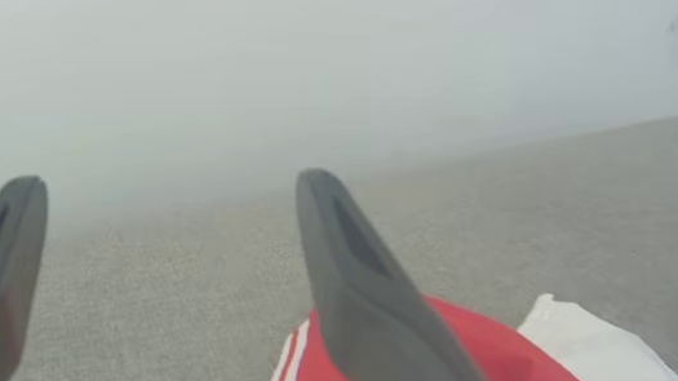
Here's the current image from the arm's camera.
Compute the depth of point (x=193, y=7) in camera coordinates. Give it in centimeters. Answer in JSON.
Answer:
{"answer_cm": 53.8}
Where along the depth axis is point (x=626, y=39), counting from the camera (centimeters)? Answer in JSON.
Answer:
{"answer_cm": 79.1}
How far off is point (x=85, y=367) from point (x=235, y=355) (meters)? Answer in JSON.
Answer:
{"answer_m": 0.077}
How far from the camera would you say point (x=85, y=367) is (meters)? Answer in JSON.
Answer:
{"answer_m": 0.309}
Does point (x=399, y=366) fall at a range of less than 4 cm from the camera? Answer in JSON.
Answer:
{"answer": false}
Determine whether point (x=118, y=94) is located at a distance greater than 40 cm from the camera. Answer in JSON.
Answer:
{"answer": true}
